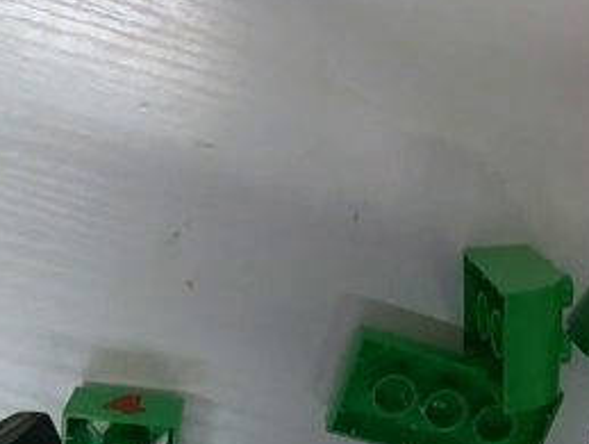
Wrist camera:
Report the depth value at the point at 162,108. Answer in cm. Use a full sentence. In this image, the depth of the point at 162,108 is roughly 24.4 centimetres.
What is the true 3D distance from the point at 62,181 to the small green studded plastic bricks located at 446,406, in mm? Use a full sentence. From the point at 62,181 to the small green studded plastic bricks located at 446,406 it is 125 millimetres.
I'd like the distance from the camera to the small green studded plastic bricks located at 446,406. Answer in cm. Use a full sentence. Measured from the camera, the small green studded plastic bricks located at 446,406 is 25.6 centimetres away.
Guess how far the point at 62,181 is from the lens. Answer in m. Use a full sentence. The point at 62,181 sits 0.247 metres from the camera.
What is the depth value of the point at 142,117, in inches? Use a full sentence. From where the picture was taken, the point at 142,117 is about 9.6 inches away.
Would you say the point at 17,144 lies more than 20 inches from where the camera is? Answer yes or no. No
